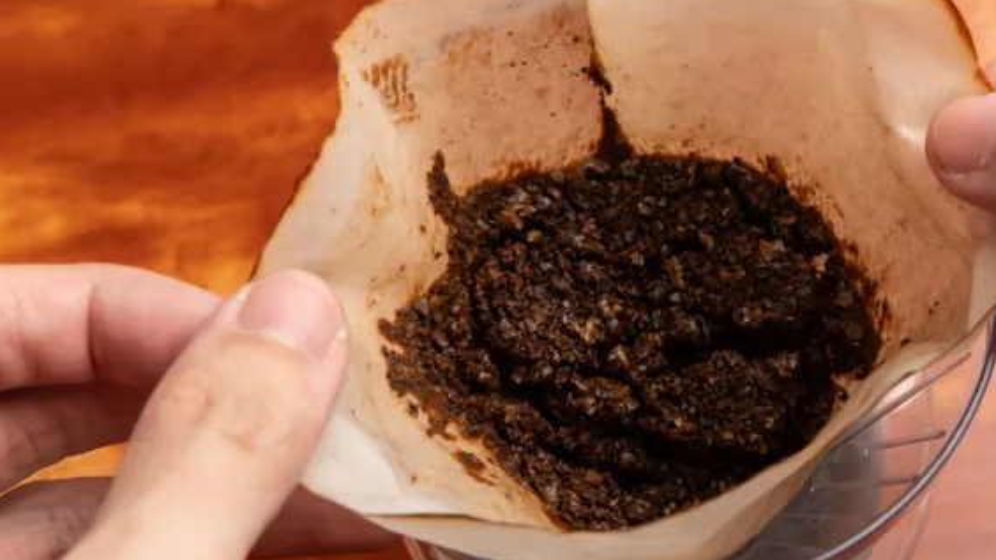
In this image, which is closer: pixel <498, 205> or pixel <158, 113>?
=> pixel <498, 205>
From where the camera stands, is the paper coffee filter at <666, 89> or pixel <313, 352> closer?
=> pixel <313, 352>
Now find how far pixel <313, 352> is from the wet coffee grounds at <633, 332>. No need to be exact.
=> 6 centimeters
Please tell me the depth of the wet coffee grounds at <633, 332> as seen from the camera. No need to be exact.
=> 27 centimeters
distance camera pixel <710, 419>
No need to be exact.
=> 26 centimeters
